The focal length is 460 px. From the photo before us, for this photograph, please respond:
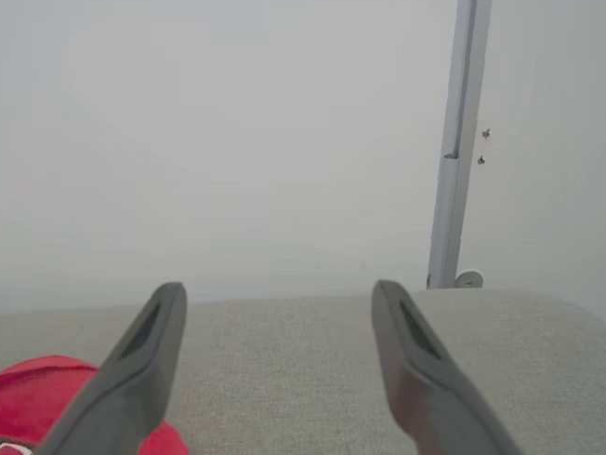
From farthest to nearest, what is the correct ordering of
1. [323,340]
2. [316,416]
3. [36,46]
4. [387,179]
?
[387,179] > [36,46] > [323,340] > [316,416]

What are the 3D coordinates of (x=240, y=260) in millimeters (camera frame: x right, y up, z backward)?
(-88, -47, -641)

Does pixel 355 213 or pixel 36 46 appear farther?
pixel 355 213

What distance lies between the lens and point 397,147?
607 mm

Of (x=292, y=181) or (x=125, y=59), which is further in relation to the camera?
(x=292, y=181)

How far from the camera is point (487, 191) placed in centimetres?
69.5

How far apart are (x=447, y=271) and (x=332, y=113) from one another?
30.6 cm

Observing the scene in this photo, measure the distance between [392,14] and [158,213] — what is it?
380mm

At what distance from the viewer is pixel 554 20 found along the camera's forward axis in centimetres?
61.1

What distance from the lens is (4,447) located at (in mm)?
198

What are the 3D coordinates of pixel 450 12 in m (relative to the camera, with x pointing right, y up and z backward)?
(0.172, 0.251, -0.545)

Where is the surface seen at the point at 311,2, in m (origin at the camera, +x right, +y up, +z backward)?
(0.010, 0.260, -0.529)

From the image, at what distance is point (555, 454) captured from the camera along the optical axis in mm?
317

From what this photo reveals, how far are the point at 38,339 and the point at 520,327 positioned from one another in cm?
46.2

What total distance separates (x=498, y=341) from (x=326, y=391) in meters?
0.174

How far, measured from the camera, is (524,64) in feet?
2.061

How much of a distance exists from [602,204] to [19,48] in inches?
32.73

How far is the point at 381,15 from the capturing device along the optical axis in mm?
542

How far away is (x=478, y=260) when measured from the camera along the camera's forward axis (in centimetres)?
74.0

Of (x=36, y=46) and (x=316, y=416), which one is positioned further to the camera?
(x=36, y=46)

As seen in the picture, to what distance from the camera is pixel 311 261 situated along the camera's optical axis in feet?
2.154

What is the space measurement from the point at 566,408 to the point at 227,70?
0.469 m

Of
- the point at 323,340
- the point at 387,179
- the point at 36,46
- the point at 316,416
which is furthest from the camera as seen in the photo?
the point at 387,179
